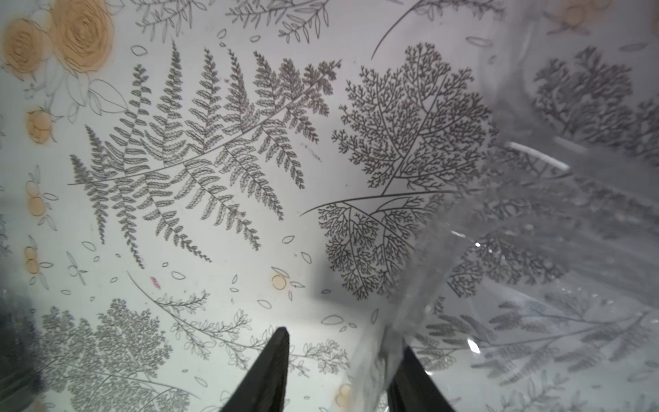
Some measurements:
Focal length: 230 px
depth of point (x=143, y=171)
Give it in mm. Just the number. 123
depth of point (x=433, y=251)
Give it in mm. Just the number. 103
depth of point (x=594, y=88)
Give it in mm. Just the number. 86
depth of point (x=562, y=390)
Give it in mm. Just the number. 101
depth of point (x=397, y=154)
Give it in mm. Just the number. 101
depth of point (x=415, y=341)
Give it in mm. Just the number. 109
